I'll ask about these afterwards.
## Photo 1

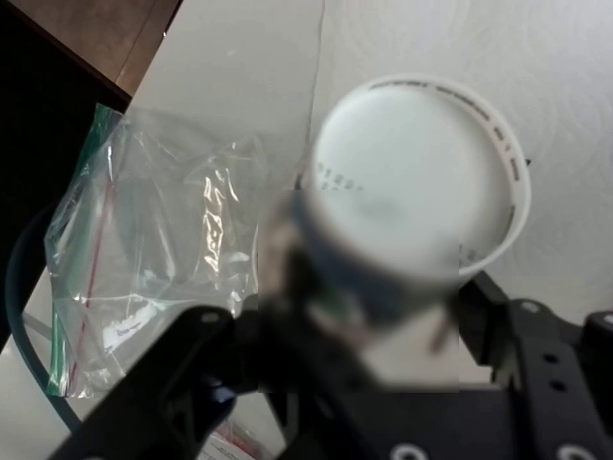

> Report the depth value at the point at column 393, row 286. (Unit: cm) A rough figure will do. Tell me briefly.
That's 12 centimetres.
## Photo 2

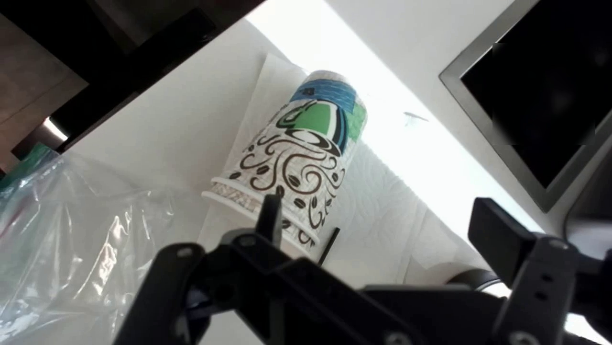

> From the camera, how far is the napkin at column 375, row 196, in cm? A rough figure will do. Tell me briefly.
32 centimetres or so.
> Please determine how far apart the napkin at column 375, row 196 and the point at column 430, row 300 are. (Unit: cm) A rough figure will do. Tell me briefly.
23 centimetres
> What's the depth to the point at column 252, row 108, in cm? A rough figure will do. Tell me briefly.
It's roughly 30 centimetres from the lens.
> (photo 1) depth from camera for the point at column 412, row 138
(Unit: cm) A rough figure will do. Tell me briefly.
The point at column 412, row 138 sits about 13 centimetres away.
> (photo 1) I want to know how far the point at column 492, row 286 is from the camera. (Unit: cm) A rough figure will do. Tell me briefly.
Depth: 14 centimetres.
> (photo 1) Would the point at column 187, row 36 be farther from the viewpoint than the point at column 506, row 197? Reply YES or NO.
YES
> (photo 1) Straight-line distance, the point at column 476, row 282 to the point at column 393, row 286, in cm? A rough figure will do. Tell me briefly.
It's about 4 centimetres.
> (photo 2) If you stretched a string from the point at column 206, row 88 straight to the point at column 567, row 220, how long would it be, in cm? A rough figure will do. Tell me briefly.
39 centimetres
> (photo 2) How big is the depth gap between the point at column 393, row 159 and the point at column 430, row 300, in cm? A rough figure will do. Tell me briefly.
Just about 24 centimetres.
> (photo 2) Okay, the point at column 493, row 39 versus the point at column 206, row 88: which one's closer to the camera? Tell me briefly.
That would be the point at column 206, row 88.
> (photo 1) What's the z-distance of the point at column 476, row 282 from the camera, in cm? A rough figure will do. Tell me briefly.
About 14 centimetres from the camera.
